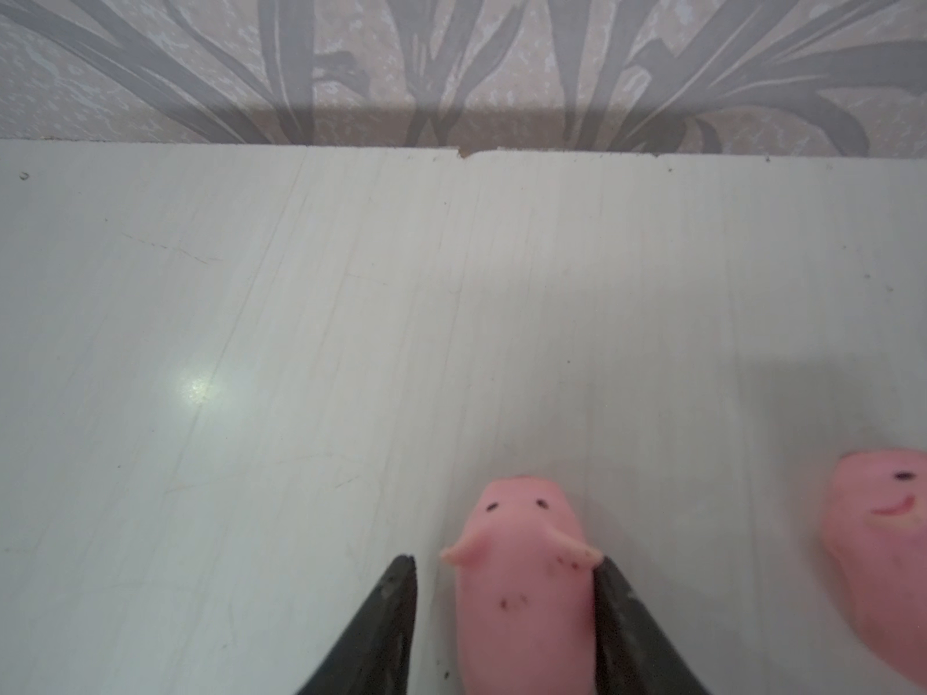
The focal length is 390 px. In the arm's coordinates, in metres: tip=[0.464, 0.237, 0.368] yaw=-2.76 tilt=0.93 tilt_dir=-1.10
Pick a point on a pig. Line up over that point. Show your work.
Pig: pixel (520, 577)
Going straight down, the gripper lands at: (491, 574)
Offset right in the picture ≈ 0.009 m
Offset up in the picture ≈ 0.000 m
Picture right, in the arm's axes = (cos(yaw), sin(yaw)) = (cos(-2.76), sin(-2.76)) = (-0.928, -0.372)
Picture up, in the arm's axes = (-sin(yaw), cos(yaw)) = (0.372, -0.928)
Move = offset right × picture right + offset up × picture up = 0.009 × (-0.928, -0.372) + 0.000 × (0.372, -0.928) = (-0.008, -0.003) m
Goal = tip + move = (0.464, 0.237) + (-0.008, -0.003) = (0.456, 0.234) m
Length of the move = √((-0.008)² + (-0.003)²) = 0.009 m
Lined up already (within 0.02 m)? 0.009 < 0.02, so yes
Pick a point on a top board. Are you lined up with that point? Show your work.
Top board: pixel (256, 302)
Going straight down, the gripper lands at: (491, 574)
Offset right in the picture ≈ -0.087 m
Offset up in the picture ≈ 0.082 m
Picture right, in the arm's axes = (cos(yaw), sin(yaw)) = (cos(-2.76), sin(-2.76)) = (-0.928, -0.372)
Picture up, in the arm's axes = (-sin(yaw), cos(yaw)) = (0.372, -0.928)
Move = offset right × picture right + offset up × picture up = -0.087 × (-0.928, -0.372) + 0.082 × (0.372, -0.928) = (0.111, -0.044) m
Goal = tip + move = (0.464, 0.237) + (0.111, -0.044) = (0.575, 0.193) m
Length of the move = √(0.111² + (-0.044)²) = 0.119 m
Lined up (within 0.02 m)? 0.119 ≥ 0.02, so no
